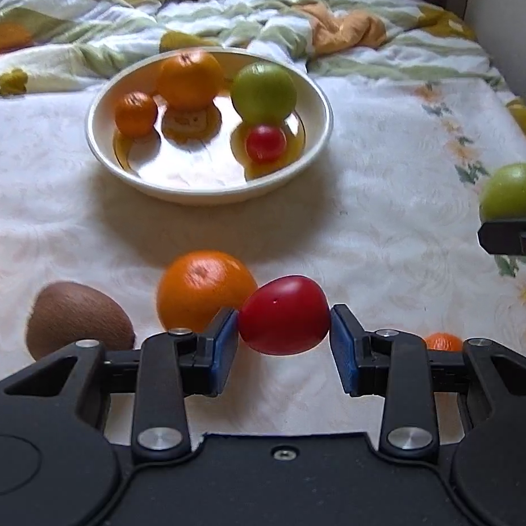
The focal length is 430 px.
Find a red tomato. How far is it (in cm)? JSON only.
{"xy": [264, 145], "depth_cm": 30.5}
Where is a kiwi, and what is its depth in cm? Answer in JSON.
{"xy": [69, 311], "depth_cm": 19.1}
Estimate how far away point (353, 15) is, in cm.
89.2
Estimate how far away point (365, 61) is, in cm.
83.6
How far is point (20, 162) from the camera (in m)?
0.306
